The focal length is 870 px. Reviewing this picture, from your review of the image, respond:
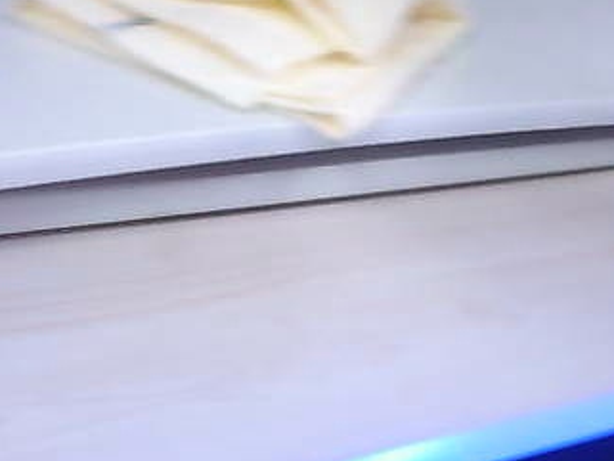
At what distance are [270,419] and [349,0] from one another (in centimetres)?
23.9

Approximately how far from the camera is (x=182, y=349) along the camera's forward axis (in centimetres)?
34.6

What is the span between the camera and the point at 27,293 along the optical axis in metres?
0.36

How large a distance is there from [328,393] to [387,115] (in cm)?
15.6

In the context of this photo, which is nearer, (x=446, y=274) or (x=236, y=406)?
(x=236, y=406)

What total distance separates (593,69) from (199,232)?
263 mm

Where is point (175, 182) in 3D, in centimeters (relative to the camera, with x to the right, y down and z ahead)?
(-6.1, -2.2, 40.6)

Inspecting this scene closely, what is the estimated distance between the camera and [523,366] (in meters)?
0.36

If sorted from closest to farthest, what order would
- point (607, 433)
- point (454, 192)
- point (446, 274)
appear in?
point (607, 433), point (446, 274), point (454, 192)

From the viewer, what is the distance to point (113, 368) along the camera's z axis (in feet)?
1.09

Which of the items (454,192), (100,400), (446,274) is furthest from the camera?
(454,192)

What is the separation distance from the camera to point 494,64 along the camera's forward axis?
504 mm

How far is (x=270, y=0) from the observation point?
0.45 m

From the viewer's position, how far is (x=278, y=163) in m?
0.42

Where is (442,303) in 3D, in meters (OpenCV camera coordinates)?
(0.062, 0.033, 0.394)

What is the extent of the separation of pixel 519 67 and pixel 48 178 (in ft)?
0.91

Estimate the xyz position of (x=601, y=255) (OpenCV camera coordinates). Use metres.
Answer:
(0.153, 0.013, 0.445)

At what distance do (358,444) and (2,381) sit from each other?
5.17 inches

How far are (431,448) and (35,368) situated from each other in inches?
5.94

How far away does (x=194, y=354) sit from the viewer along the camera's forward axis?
1.132ft

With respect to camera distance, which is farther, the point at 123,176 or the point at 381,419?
the point at 123,176

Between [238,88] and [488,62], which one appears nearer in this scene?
[238,88]

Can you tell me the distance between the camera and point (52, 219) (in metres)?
0.39
